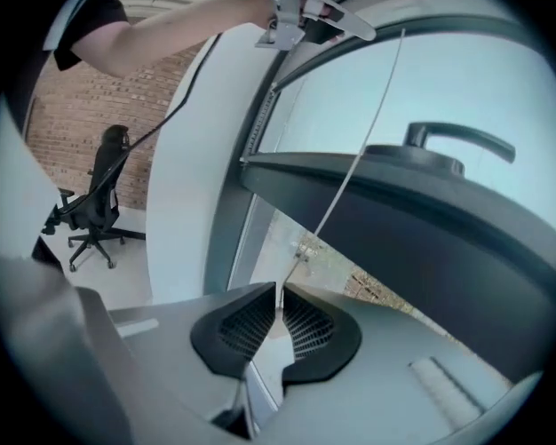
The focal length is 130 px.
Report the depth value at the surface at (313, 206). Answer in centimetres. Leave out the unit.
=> 15.7
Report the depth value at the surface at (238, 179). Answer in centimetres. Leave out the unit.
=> 43.2
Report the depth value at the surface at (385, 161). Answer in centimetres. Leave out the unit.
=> 8.7
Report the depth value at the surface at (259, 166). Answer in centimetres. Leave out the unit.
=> 30.3
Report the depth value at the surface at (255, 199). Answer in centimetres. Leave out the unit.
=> 48.4
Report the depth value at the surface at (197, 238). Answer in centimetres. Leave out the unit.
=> 47.9
